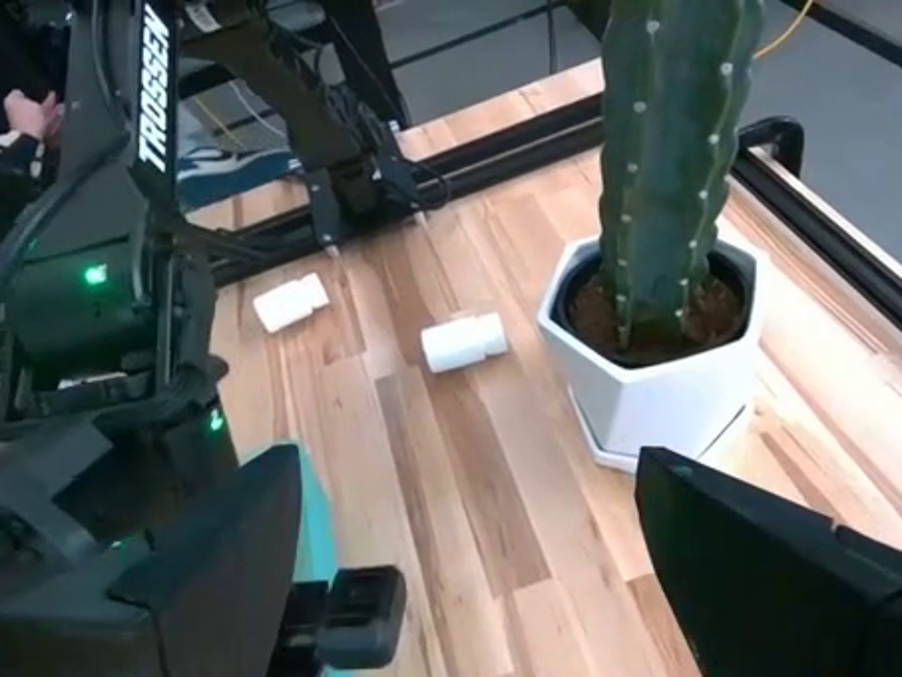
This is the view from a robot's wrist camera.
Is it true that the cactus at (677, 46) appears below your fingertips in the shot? No.
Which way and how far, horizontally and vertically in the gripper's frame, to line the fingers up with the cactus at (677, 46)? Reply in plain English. It's 3.9in to the right and 3.3in up.
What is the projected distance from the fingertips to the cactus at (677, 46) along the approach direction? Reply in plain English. Approximately 8.0in.
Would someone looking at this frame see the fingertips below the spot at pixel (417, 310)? Yes.
